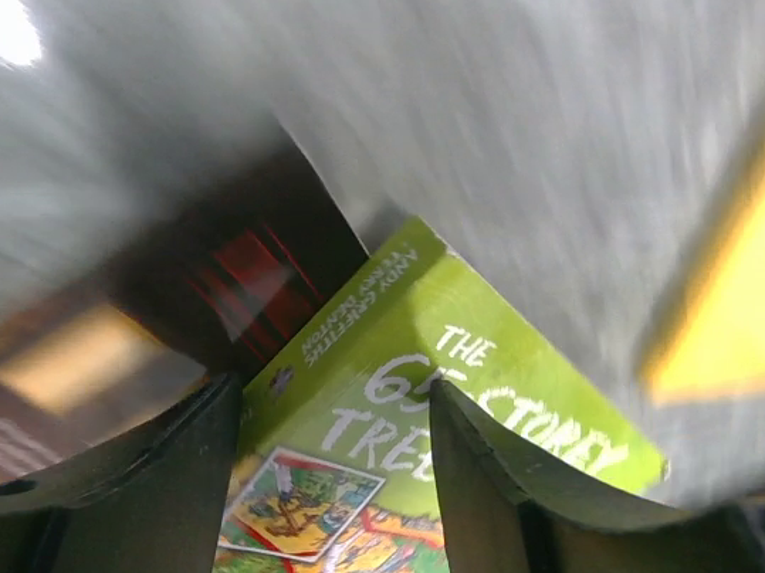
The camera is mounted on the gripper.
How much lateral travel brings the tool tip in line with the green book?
0.1 centimeters to the left
